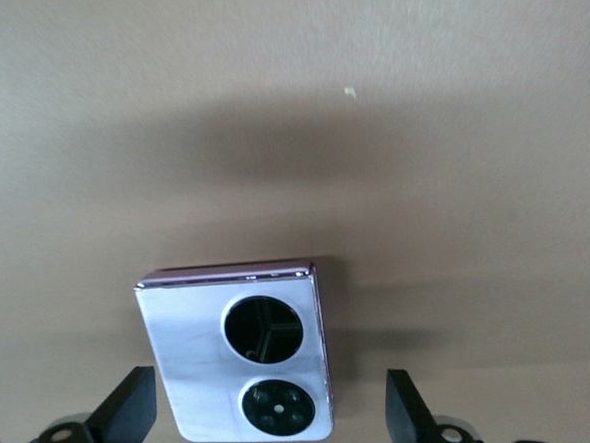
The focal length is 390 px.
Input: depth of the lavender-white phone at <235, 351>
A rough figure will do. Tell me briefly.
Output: 0.15 m, roughly.
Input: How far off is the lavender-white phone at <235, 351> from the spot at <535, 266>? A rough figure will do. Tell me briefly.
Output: Best guess: 0.12 m.
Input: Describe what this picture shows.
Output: A pale lavender-white phone with two round dark camera lenses rests on a plain beige surface between two black gripper fingers.
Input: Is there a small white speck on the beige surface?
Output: Yes, there is a small white speck near the top of the photo.
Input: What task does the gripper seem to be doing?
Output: Reaching to pick up a phone
